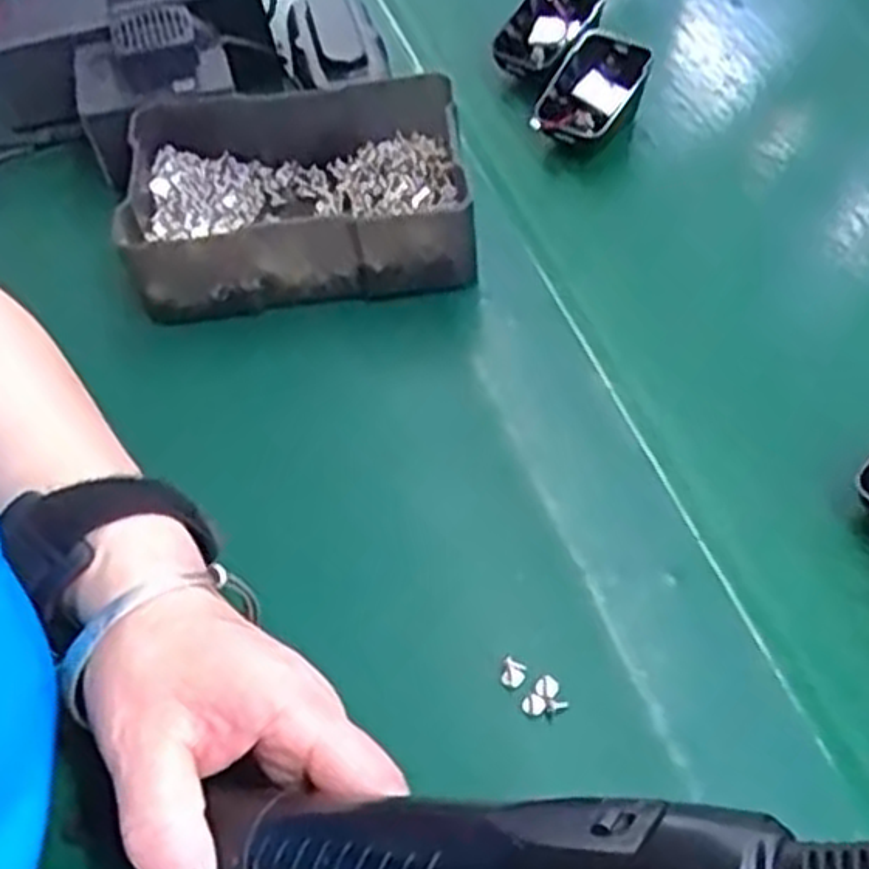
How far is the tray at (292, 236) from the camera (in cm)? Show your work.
Edges: (112, 224), (469, 184)
Actual span ≈ 17.5 cm
Span in pixels = sqrt((469 - 112)^2 + (224 - 184)^2) = 359 px
Focal length ≈ 1010 px
Distance = focal length * actual span / span in pixels = 1010 * 17.5 / 359 = 49.2 cm
